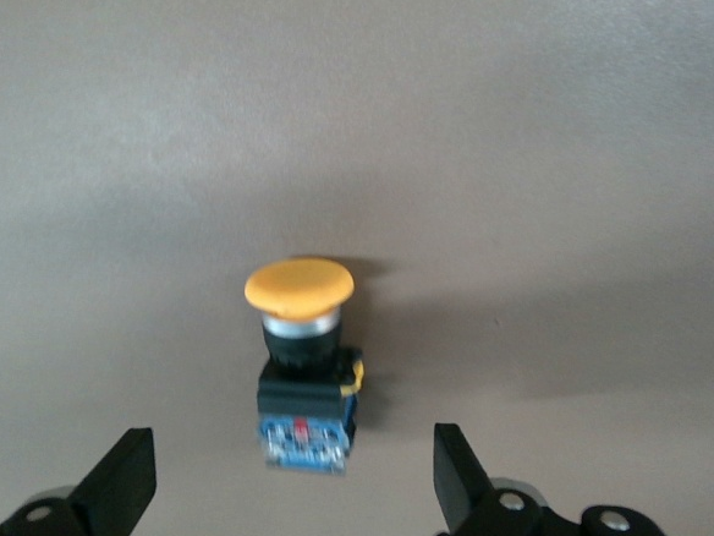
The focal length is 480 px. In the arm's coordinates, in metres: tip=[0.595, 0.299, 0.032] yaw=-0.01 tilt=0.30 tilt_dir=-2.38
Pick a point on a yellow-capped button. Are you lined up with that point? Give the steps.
Yellow-capped button: pixel (302, 362)
Spot straight below the gripper: (305, 415)
Offset right in the image ≈ -0.001 m
Offset up in the image ≈ 0.021 m
Image right, in the arm's axes = (cos(yaw), sin(yaw)) = (cos(-0.01), sin(-0.01)) = (1.000, -0.010)
Image up, in the arm's axes = (-sin(yaw), cos(yaw)) = (0.010, 1.000)
Move = offset right × image right + offset up × image up = -0.001 × (1.000, -0.010) + 0.021 × (0.010, 1.000) = (-0.001, 0.021) m
Goal = tip + move = (0.595, 0.299) + (-0.001, 0.021) = (0.594, 0.320) m
Distance to move = √((-0.001)² + 0.021²) = 0.021 m
Lined up (within 0.02 m)? 0.021 ≥ 0.02, so no
